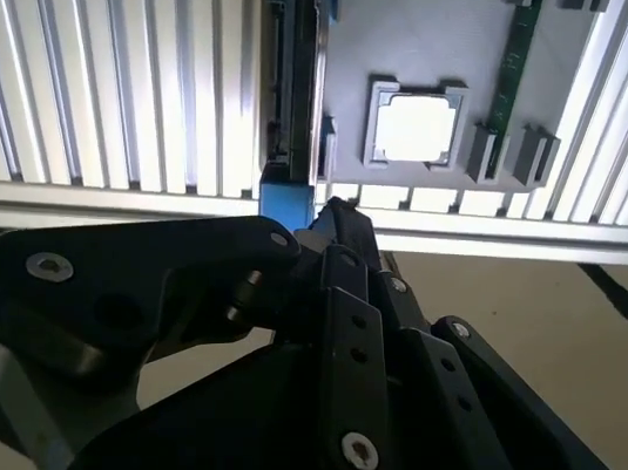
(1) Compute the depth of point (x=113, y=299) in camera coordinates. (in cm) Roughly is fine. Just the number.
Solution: 8
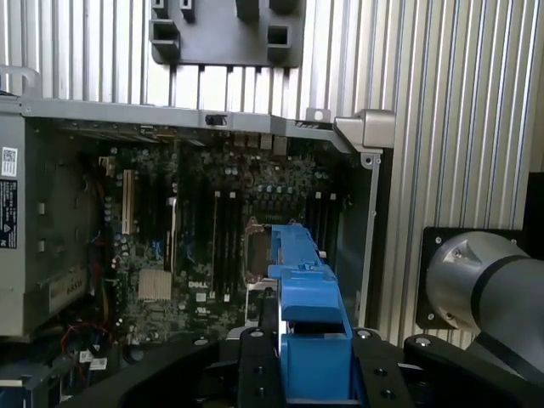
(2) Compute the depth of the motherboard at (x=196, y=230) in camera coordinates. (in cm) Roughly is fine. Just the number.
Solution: 47
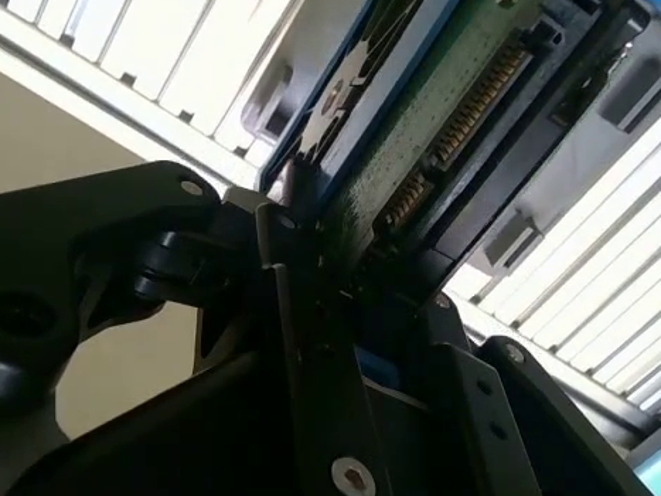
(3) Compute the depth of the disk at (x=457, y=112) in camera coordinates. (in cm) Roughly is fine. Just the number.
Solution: 11
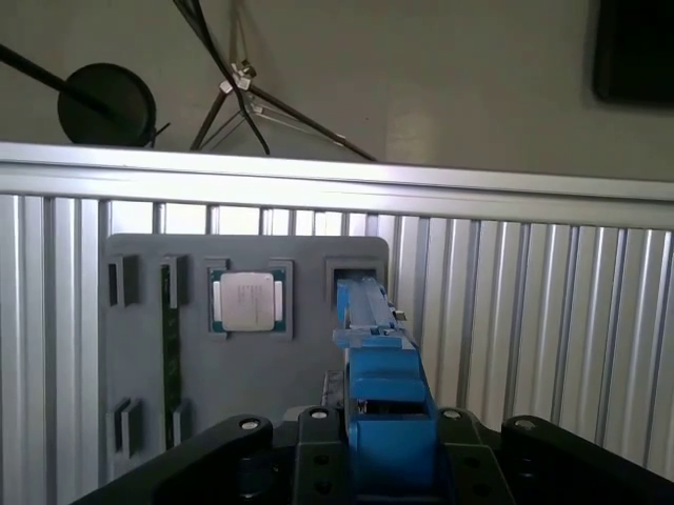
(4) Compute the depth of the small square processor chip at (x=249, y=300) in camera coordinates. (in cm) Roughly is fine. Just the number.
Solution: 30
